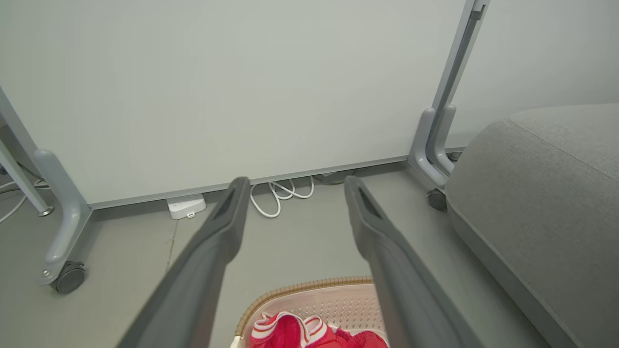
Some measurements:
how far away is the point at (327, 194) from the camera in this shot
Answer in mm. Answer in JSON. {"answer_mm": 778}
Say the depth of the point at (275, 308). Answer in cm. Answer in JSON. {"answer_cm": 38.0}
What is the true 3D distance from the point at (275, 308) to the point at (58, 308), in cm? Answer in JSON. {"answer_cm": 48.1}
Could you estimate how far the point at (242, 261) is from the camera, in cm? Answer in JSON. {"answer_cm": 58.7}
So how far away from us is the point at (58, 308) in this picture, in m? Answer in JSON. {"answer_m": 0.480}
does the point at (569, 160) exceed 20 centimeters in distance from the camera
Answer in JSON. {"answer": true}
